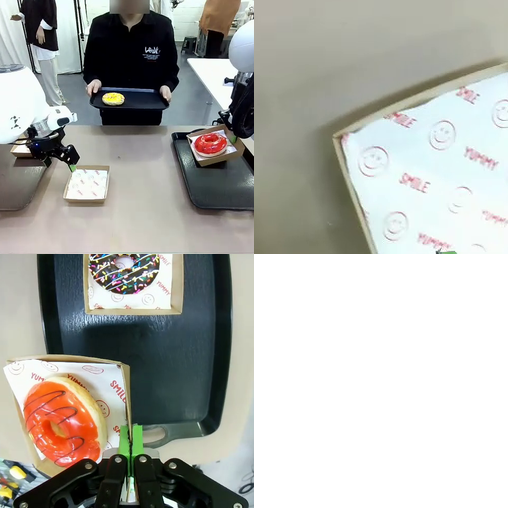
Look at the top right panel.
What's the z-distance of the point at column 338, row 92 from the camera?
0.204 m
Which is farther from the spot the photo was taken from, the point at column 337, row 64 or the point at column 502, row 190?
The point at column 502, row 190
Looking at this photo, what's the depth of the empty lined box located at column 452, row 186?
0.226 m
Give an estimate of the distance between the empty lined box located at column 452, row 186 and the point at column 337, row 64.
0.102 m
How far off is the point at column 431, row 31 from whoever took this picture?
0.213 m
Please report the distance between the lens and the point at column 480, row 81.
0.219 m
Please tell me the depth of the point at column 264, row 183 as seen from the camera.
0.200 m
